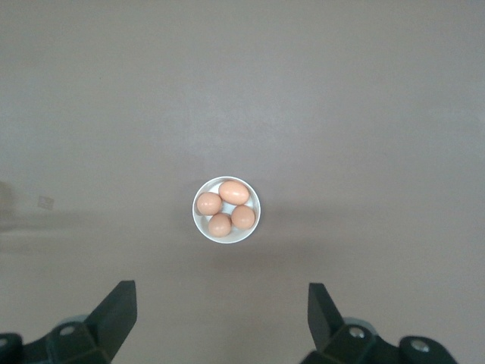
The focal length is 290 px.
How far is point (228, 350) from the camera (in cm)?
58.7
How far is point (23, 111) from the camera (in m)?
0.549
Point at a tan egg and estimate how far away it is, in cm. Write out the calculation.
Pixel: (243, 218)
Edges: (231, 217), (255, 217)
Size in pixels = 255 - 231 = 24 px
Actual size ~ 4.2 cm
Depth = focal length * actual size / size in pixels = 290 * 4.2 / 24 = 50.8 cm
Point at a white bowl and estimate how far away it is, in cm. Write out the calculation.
Pixel: (236, 235)
Edges: (192, 209), (260, 209)
Size in pixels = 260 - 192 = 68 px
Actual size ~ 12.1 cm
Depth = focal length * actual size / size in pixels = 290 * 12.1 / 68 = 51.6 cm
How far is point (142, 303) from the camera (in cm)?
58.0
